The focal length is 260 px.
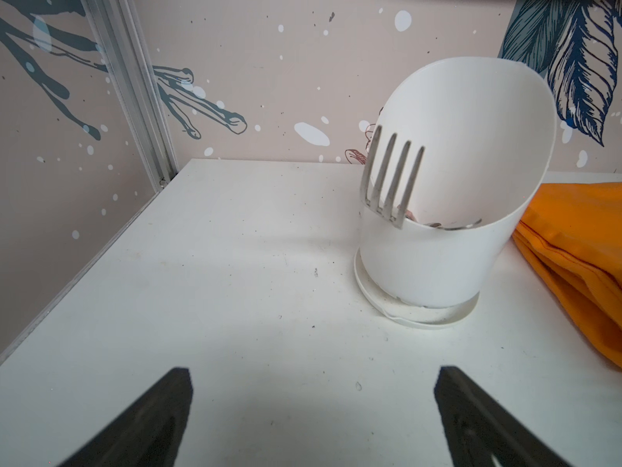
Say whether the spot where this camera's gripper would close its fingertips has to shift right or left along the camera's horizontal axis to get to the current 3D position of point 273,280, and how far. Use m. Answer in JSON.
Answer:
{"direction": "left", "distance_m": 0.040}

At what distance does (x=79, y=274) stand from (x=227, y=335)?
25.3cm

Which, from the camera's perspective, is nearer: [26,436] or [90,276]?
[26,436]

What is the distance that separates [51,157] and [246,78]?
26.9 centimetres

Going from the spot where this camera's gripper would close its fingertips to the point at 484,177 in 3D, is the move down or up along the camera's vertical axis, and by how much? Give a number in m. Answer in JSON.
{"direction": "up", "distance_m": 0.094}

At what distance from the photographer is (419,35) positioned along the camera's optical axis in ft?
1.237

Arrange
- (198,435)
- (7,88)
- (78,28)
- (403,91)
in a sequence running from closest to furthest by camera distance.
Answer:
(198,435) → (403,91) → (7,88) → (78,28)

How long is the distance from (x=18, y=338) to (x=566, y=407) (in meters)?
0.481

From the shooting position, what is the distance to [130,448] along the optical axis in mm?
68

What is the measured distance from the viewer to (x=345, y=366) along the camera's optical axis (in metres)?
0.203

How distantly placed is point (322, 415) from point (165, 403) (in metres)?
0.130

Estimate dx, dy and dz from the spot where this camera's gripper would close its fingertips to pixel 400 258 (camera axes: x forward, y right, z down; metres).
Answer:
(0.092, 0.063, -0.032)

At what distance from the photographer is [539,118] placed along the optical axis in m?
0.173

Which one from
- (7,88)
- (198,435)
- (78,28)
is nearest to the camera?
(198,435)

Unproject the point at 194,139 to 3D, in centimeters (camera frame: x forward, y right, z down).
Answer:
(46.4, -20.6, -15.6)

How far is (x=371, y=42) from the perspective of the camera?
38.2 cm

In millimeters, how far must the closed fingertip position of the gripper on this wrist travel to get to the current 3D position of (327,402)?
109

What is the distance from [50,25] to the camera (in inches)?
11.79

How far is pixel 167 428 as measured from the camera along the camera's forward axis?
84 mm

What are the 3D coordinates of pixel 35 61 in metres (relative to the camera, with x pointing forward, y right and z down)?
(0.288, -0.302, -0.177)

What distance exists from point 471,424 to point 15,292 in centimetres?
39.7

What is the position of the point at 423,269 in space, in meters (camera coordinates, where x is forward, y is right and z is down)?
(0.185, 0.080, 0.024)

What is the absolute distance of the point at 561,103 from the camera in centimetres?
41.6

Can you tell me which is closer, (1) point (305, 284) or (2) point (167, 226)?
(1) point (305, 284)

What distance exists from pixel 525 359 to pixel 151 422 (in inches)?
10.18

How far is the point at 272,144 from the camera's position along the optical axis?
0.463 m
